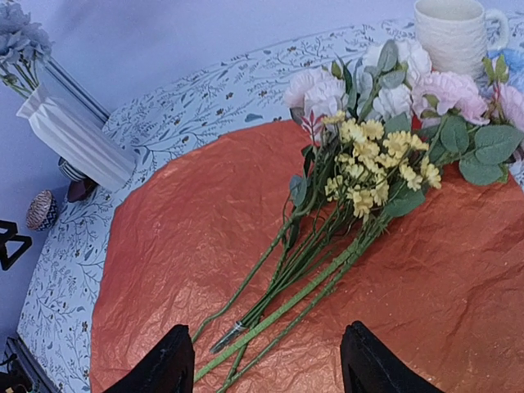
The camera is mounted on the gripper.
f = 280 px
Explaining to a person looking back at the camera: is the cream mug on their left or right relative to the vase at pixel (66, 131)?
1) left 2) right
Answer:
1
Is pulling the vase to the left in the photo a way to move it away from the cream mug?
1) yes 2) no
Answer:
1
In a re-render with exponential distance fog, which would show weaker contrast, the cream mug or the vase?
1) the vase 2) the cream mug
Answer:
1
Sweeping a ruler's edge top-to-bottom across the picture, which object does it meet first, the vase or the cream mug?
1) the cream mug 2) the vase
Answer:
1
